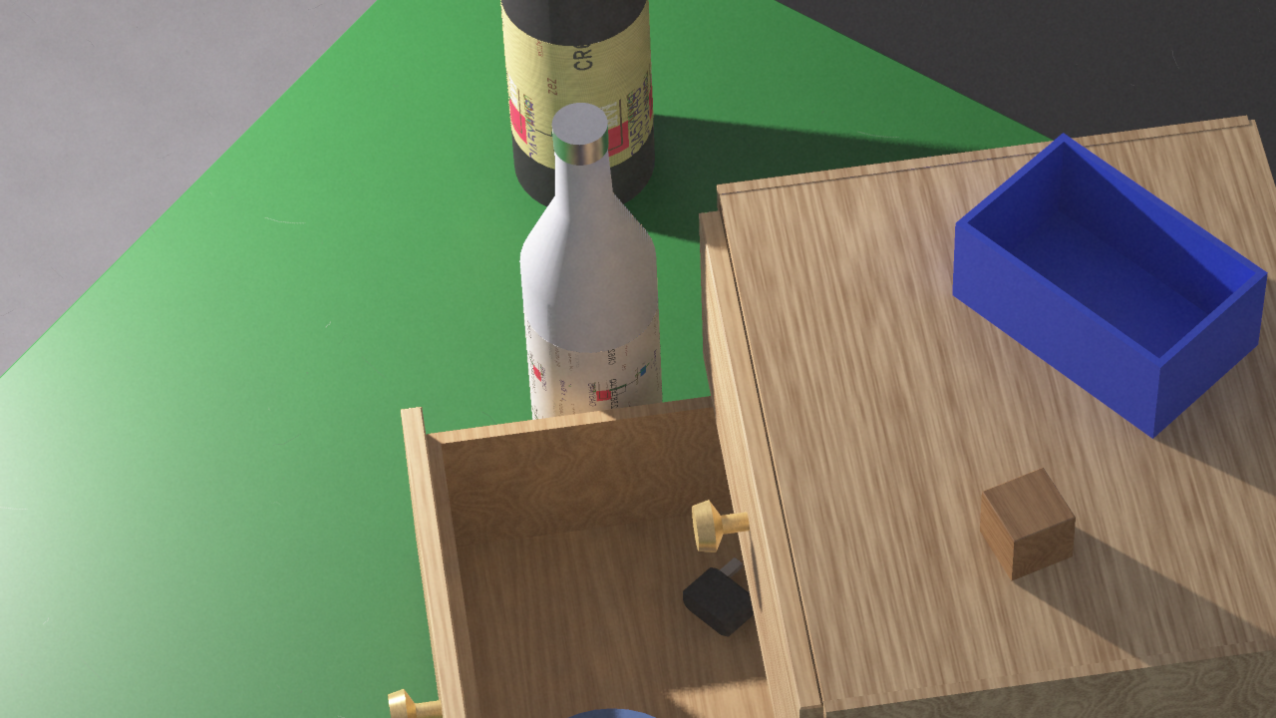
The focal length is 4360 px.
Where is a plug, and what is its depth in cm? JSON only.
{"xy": [720, 599], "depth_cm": 248.0}
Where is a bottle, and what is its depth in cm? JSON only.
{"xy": [589, 284], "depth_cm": 240.1}
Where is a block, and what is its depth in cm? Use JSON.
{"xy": [1027, 524], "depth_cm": 215.5}
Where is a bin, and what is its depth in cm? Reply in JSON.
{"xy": [1109, 284], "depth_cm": 228.7}
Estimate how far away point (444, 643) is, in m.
2.339
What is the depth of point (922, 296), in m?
2.290
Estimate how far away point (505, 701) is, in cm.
246.4
